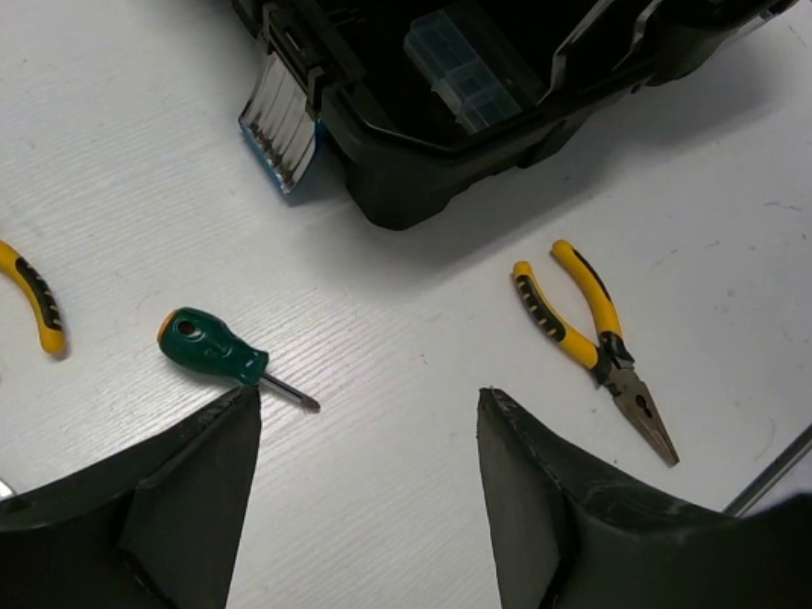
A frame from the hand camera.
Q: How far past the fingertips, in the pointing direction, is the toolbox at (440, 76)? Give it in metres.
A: roughly 0.338m
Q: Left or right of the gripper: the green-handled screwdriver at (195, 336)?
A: left
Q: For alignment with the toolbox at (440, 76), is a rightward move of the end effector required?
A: yes
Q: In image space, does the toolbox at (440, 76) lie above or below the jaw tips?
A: above
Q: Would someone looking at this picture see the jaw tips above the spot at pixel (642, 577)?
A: yes
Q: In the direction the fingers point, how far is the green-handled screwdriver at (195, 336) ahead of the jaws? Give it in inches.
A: roughly 4.8in
